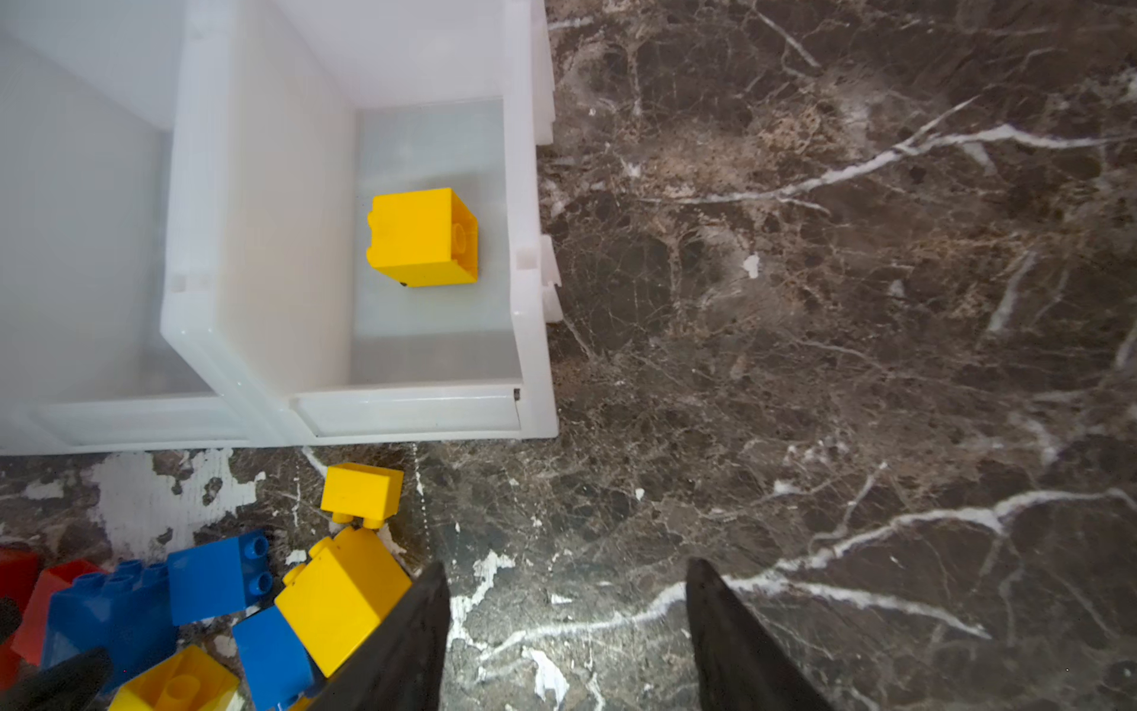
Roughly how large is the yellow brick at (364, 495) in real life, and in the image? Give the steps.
Physical size ≈ 3.5 cm
Opposite edges: (324, 489), (398, 501)
Apparent size = √((398 − 324)² + (501 − 489)²) = 75 px
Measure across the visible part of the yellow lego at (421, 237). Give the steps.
Physical size ≈ 4.7 cm
Opposite edges: (372, 237), (477, 237)
Apparent size = 477 − 372 = 105 px
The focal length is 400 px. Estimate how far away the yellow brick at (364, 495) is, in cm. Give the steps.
Depth = focal length × physical size ÷ apparent size = 400 × 3.5 ÷ 75 = 18.7 cm
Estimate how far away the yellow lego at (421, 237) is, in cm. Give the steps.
Depth = focal length × physical size ÷ apparent size = 400 × 4.7 ÷ 105 = 17.9 cm
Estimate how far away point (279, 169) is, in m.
0.163
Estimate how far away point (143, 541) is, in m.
0.213
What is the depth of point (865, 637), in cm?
17.8
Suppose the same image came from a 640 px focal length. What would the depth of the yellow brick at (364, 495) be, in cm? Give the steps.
Depth = focal length × physical size ÷ apparent size = 640 × 3.5 ÷ 75 = 29.9 cm
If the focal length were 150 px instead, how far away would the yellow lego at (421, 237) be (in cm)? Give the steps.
Depth = focal length × physical size ÷ apparent size = 150 × 4.7 ÷ 105 = 6.7 cm
